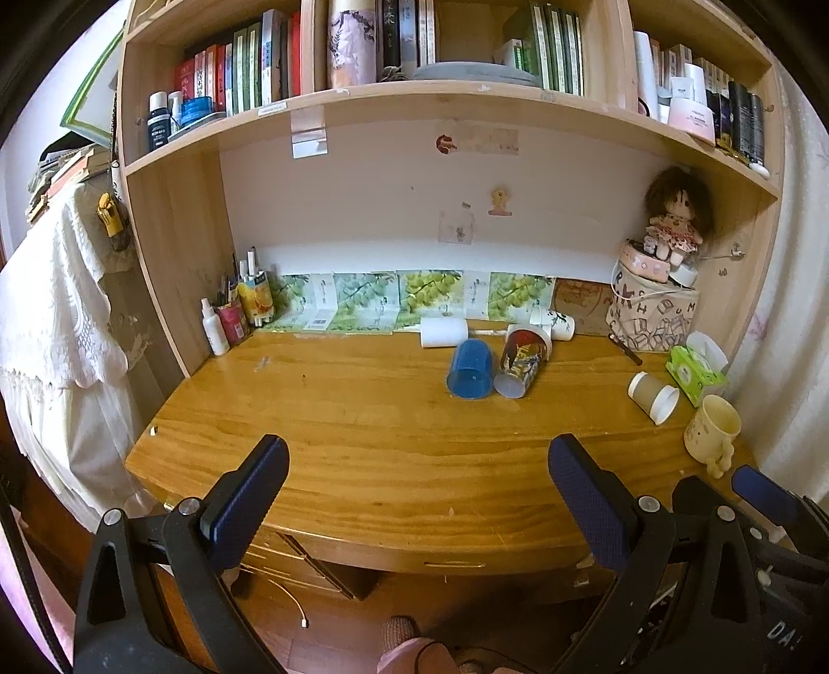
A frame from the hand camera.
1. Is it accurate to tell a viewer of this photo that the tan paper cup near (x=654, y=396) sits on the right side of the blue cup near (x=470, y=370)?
Yes
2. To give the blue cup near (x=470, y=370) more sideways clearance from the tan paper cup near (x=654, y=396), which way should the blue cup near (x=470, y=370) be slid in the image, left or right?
Left
